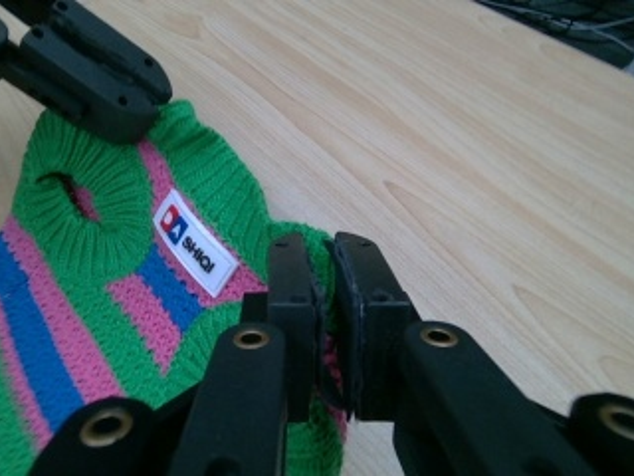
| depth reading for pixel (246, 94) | 0.256m. |
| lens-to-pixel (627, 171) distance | 0.234m. |
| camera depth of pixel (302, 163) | 0.225m. |
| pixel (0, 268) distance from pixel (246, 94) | 0.159m. |
